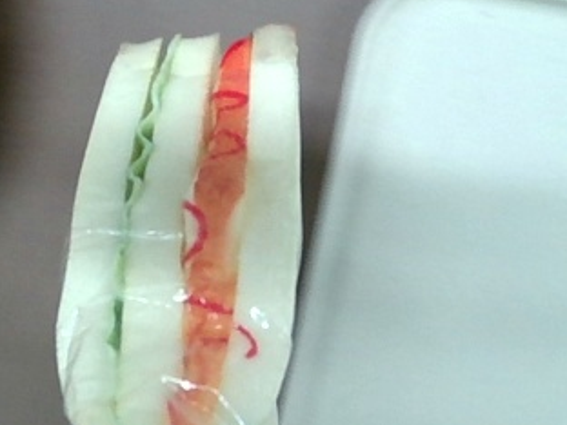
Question: I'm trying to figure out if point (373, 360) or point (99, 369) is closer to the camera. Which? Reply in plain English.
Answer: Of point (373, 360) and point (99, 369), the one in front from the camera's view is point (99, 369).

Question: Any idea how far point (562, 40) is from the sandwich seen at (184, 273), in mm? No need to be exact. Reply in plain English.
Answer: The estimated distance from the sandwich seen at (184, 273) to point (562, 40) is 237 mm.

Question: How far is the sandwich seen at (184, 273) from where the picture was taken, in mm? No need to be exact. Reply in plain English.
Answer: Measured from the camera, the sandwich seen at (184, 273) is 137 mm away.

Question: Can you tell how far point (562, 40) is from the camera, in mm? No need to be exact. Reply in plain English.
Answer: Point (562, 40) lies at roughly 311 mm from the camera.

Question: Can you tell me which is farther away, point (215, 316) or point (469, 213)? Reply in plain English.
Answer: Depth comparison of point (215, 316) and point (469, 213): the farther is point (469, 213).

Question: Let me check the distance from point (215, 316) to point (373, 360). [mm] No need to be exact. Reply in plain English.
Answer: The real-world distance between point (215, 316) and point (373, 360) is approximately 232 mm.

Question: What is the depth value of point (42, 182), in mm? No need to be exact. Reply in plain English.
Answer: From where the picture was taken, point (42, 182) is about 330 mm away.

